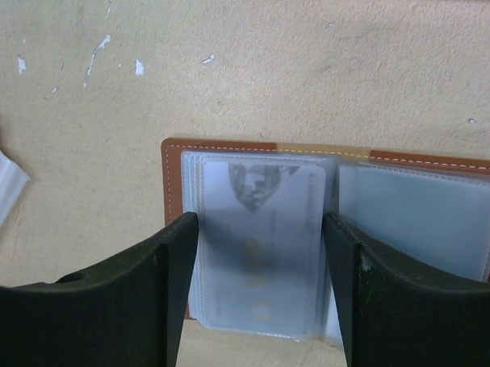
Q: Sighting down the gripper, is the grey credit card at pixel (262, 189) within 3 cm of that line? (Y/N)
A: Y
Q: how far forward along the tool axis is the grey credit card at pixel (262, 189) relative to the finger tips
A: 6 mm in the pointing direction.
